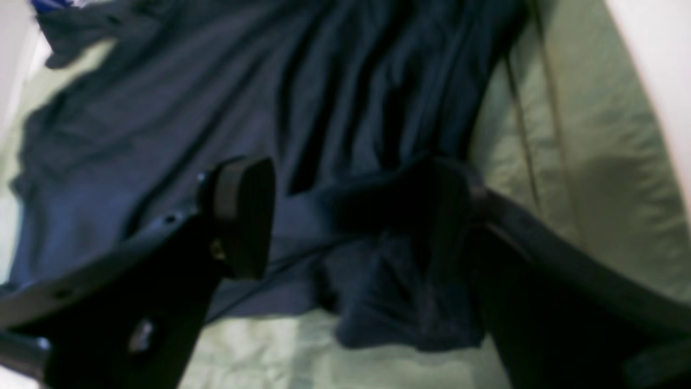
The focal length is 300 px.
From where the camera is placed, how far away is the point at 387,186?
0.142 m

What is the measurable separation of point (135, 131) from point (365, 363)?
261mm

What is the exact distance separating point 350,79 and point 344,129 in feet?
0.098

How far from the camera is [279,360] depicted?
0.181m

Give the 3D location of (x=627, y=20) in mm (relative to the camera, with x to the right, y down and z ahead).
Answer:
(124, -77, 128)

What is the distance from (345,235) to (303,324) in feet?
0.193

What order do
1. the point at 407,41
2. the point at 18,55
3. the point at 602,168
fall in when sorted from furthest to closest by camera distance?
the point at 18,55 > the point at 407,41 > the point at 602,168

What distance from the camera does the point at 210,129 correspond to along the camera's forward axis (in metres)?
0.216

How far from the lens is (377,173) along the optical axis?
0.486 ft

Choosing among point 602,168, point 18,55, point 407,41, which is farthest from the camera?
point 18,55

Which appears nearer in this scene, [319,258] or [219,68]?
[319,258]

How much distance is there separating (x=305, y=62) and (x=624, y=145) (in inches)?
6.56

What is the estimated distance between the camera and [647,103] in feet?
0.398

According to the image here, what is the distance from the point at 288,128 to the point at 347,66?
50 millimetres

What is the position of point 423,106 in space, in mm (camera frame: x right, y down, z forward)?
(41, -47, 158)

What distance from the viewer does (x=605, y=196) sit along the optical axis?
12.4cm

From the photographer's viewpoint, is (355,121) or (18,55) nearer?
(355,121)

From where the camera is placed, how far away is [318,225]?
0.153 m

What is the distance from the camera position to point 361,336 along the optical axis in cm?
13.5

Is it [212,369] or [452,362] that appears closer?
[452,362]

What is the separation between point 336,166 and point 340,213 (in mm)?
27

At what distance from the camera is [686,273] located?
11.0 cm

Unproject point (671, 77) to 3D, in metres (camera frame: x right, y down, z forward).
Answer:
(0.134, -0.048, 0.119)
